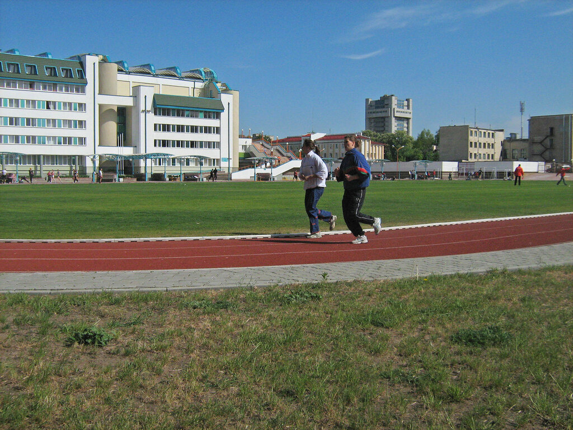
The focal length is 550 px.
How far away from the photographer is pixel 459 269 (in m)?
7.92

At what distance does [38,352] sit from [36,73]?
84057 mm

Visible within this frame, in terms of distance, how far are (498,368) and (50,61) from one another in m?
86.4

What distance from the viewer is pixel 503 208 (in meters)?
21.5

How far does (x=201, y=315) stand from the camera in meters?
5.44

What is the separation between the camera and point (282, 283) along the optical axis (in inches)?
271

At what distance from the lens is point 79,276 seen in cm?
736

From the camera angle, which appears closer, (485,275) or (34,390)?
(34,390)

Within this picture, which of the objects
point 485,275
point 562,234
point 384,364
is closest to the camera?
point 384,364

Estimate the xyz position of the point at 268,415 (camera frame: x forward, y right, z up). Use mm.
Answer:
(3451, -110, -1248)

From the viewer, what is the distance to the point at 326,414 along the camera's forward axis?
346 cm

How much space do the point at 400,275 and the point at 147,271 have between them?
3470 millimetres

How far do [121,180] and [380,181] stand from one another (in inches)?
1355

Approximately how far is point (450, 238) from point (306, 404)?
883 centimetres

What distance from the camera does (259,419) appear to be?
3.42 m

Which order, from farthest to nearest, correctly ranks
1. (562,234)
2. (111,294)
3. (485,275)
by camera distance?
(562,234)
(485,275)
(111,294)

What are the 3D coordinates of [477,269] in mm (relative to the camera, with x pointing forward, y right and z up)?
(7840, 2693, -763)

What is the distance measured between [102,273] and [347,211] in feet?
15.8

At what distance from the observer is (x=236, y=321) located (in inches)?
207

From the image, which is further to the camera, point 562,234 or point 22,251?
point 562,234

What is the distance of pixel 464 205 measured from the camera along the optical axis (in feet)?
75.0

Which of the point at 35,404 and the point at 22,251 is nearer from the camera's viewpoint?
the point at 35,404

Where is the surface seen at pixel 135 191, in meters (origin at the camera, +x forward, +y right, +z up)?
(37.78, -10.31, 1.58)
